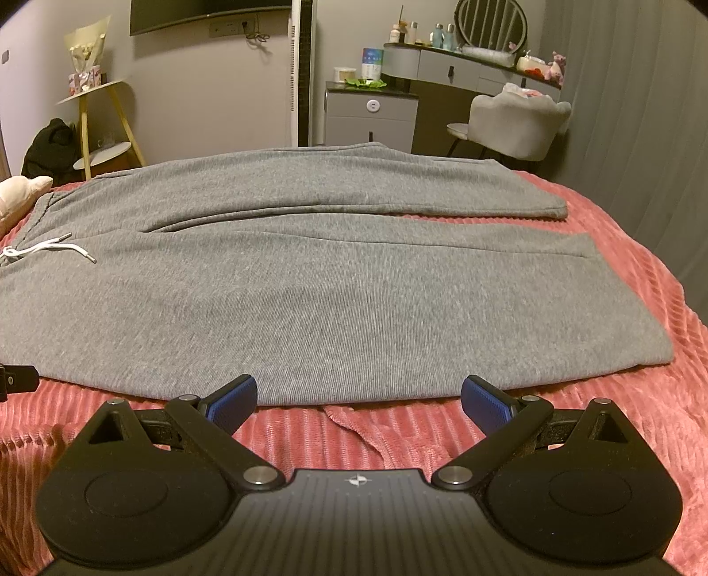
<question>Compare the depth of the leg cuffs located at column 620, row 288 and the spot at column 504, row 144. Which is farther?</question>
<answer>The spot at column 504, row 144</answer>
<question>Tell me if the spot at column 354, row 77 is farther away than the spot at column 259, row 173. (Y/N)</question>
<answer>Y</answer>
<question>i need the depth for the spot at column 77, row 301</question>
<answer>About 23.5 cm</answer>
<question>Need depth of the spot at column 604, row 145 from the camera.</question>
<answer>About 101.8 cm</answer>
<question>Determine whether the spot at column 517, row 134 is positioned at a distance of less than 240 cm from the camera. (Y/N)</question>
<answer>Y</answer>
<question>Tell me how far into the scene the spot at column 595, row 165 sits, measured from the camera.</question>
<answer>About 110.5 cm</answer>
